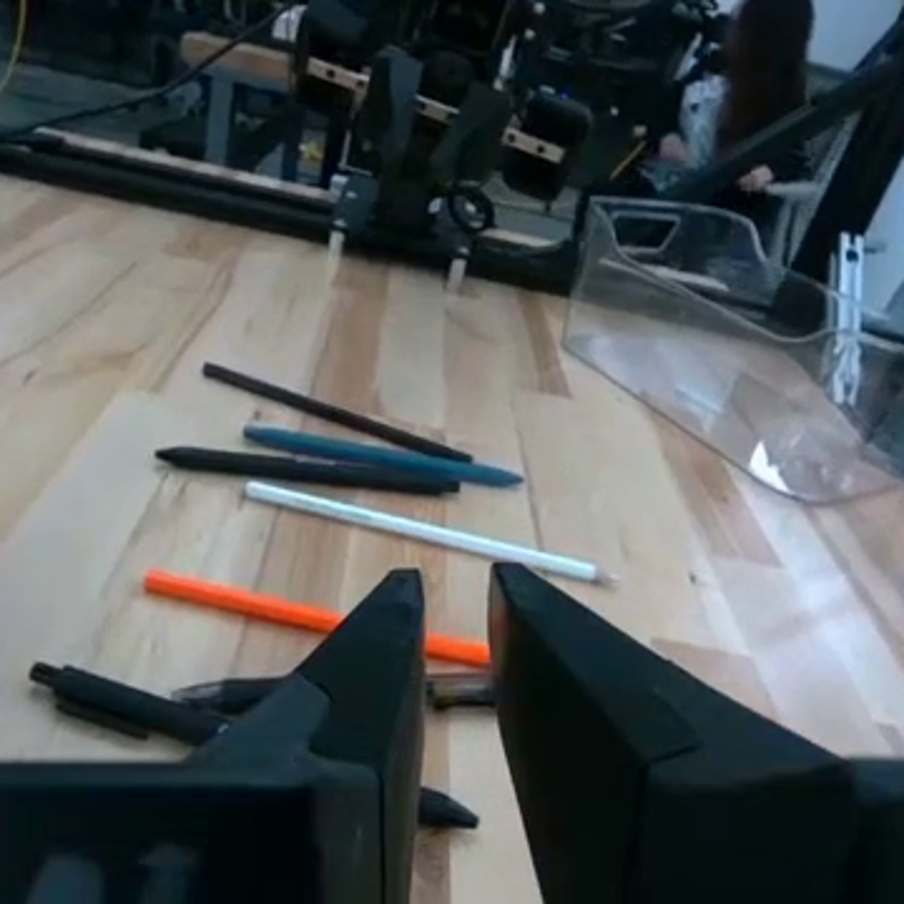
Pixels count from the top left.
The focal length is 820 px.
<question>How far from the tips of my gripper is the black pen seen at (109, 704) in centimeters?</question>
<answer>17.8 centimeters</answer>
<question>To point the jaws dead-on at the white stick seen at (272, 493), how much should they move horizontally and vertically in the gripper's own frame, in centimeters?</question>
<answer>5.9 centimeters left / 8.5 centimeters down</answer>
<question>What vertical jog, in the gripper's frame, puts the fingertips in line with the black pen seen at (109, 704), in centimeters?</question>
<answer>10.1 centimeters down</answer>
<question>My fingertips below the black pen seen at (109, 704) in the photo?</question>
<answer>no</answer>
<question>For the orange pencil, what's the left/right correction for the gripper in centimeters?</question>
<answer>2.1 centimeters right</answer>
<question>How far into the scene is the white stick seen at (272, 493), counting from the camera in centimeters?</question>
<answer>37.0 centimeters</answer>
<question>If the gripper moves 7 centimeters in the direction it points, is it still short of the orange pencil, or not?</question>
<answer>yes</answer>
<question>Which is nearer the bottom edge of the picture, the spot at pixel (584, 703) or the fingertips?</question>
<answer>the spot at pixel (584, 703)</answer>
